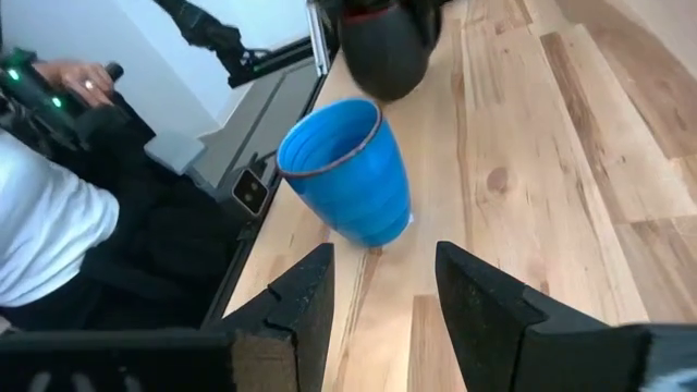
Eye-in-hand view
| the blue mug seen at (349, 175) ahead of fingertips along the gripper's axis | 0.13 m. |
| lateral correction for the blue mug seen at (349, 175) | Left. |
